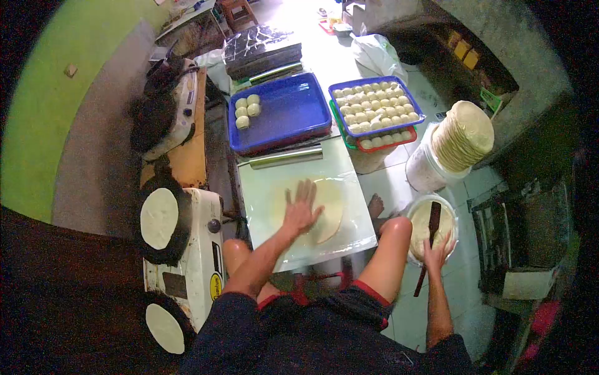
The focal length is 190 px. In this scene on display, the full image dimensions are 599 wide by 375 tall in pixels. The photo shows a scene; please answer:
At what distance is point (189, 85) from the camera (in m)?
0.853

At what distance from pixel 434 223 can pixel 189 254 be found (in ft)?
3.031

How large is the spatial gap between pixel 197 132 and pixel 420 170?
3.679 ft

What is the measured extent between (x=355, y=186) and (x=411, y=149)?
0.809m

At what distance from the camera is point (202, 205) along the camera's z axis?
23.80 inches

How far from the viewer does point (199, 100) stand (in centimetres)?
85.4

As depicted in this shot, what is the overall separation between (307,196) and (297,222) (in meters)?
0.092

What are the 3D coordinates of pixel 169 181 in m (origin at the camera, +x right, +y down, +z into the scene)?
(-0.488, -0.023, 0.640)

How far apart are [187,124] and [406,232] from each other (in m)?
1.019

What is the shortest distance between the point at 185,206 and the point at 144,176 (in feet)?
0.922

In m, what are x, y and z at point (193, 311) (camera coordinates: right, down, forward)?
(-0.345, 0.426, 0.492)

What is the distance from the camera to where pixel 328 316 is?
46.2 centimetres

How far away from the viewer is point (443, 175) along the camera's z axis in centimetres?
70.0

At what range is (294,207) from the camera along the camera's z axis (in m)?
0.597

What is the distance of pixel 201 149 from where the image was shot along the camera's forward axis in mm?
774

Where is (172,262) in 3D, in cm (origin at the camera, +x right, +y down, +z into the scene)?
(-43.2, 26.5, 54.4)

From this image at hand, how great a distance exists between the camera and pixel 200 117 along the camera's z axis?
0.825m

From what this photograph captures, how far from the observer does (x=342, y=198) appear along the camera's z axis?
59.4 cm
